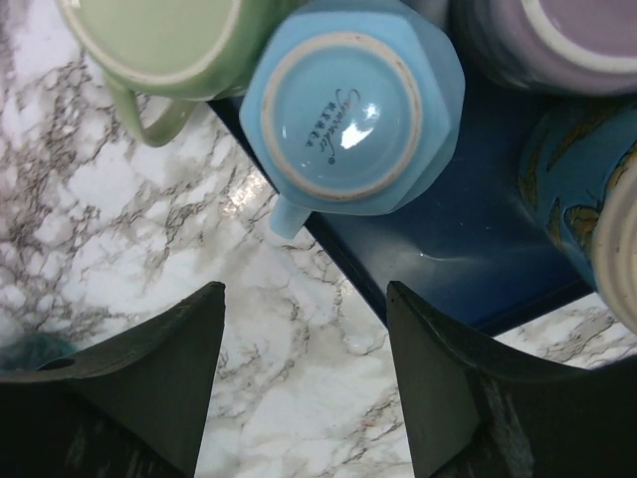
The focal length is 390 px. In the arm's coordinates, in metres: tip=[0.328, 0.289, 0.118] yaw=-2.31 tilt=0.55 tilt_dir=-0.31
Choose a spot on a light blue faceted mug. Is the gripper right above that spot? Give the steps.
Light blue faceted mug: at (352, 105)
Spot straight below the gripper: (351, 214)
Error right in the picture ~ 0.018 m
Error up in the picture ~ 0.068 m
Picture right, in the arm's axes = (cos(yaw), sin(yaw)) = (cos(-2.31), sin(-2.31)) = (-0.674, -0.739)
Picture up, in the arm's axes = (-sin(yaw), cos(yaw)) = (0.739, -0.674)
Move = error right * picture right + error up * picture up = 0.018 * (-0.674, -0.739) + 0.068 * (0.739, -0.674) = (0.038, -0.059) m
Goal = tip + move = (0.328, 0.289) + (0.038, -0.059) = (0.366, 0.230) m
Distance to move = sqrt(0.038**2 + (-0.059)**2) = 0.070 m
Lined up (within 0.02 m)? 0.070 >= 0.02, so no
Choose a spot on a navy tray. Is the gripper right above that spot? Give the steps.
Navy tray: at (465, 246)
Spot straight below the gripper: (351, 214)
Error right in the picture ~ 0.069 m
Error up in the picture ~ -0.016 m
Picture right, in the arm's axes = (cos(yaw), sin(yaw)) = (cos(-2.31), sin(-2.31)) = (-0.674, -0.739)
Picture up, in the arm's axes = (-sin(yaw), cos(yaw)) = (0.739, -0.674)
Move = error right * picture right + error up * picture up = 0.069 * (-0.674, -0.739) + (-0.016) * (0.739, -0.674) = (-0.058, -0.040) m
Goal = tip + move = (0.328, 0.289) + (-0.058, -0.040) = (0.270, 0.249) m
Distance to move = sqrt((-0.058)**2 + (-0.040)**2) = 0.070 m
Lined up (within 0.02 m)? 0.070 >= 0.02, so no
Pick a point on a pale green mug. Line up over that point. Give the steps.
Pale green mug: at (189, 52)
Spot straight below the gripper: (351, 214)
Error right in the picture ~ -0.042 m
Error up in the picture ~ 0.085 m
Picture right, in the arm's axes = (cos(yaw), sin(yaw)) = (cos(-2.31), sin(-2.31)) = (-0.674, -0.739)
Picture up, in the arm's axes = (-sin(yaw), cos(yaw)) = (0.739, -0.674)
Move = error right * picture right + error up * picture up = -0.042 * (-0.674, -0.739) + 0.085 * (0.739, -0.674) = (0.091, -0.026) m
Goal = tip + move = (0.328, 0.289) + (0.091, -0.026) = (0.419, 0.263) m
Distance to move = sqrt(0.091**2 + (-0.026)**2) = 0.095 m
Lined up before moving (within 0.02 m)? 0.095 >= 0.02, so no
